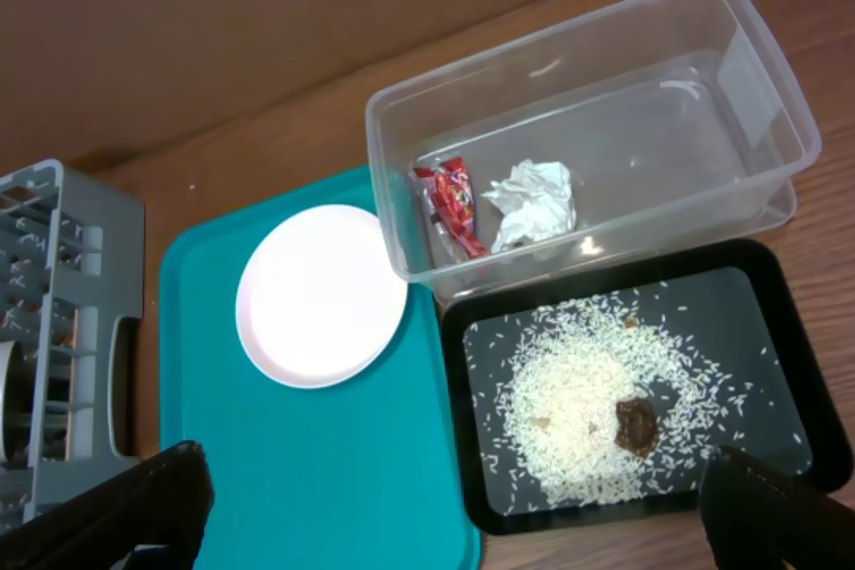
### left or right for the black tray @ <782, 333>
Right

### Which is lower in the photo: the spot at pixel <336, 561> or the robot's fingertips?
The spot at pixel <336, 561>

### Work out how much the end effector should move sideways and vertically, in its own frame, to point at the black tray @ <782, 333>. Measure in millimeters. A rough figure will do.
253 mm right, 128 mm down

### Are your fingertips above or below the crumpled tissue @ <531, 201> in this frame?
Below

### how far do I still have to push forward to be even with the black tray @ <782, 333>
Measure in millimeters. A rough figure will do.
Roughly 273 mm

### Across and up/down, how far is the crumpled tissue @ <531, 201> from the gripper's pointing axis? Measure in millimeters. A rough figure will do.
64 mm right, 49 mm down

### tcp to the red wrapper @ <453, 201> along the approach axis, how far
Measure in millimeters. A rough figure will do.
Roughly 412 mm

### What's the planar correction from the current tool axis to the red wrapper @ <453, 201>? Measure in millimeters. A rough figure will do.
2 mm left, 64 mm down

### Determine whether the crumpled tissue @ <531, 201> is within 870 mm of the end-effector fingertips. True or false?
True

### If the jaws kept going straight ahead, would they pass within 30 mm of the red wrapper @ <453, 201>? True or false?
False

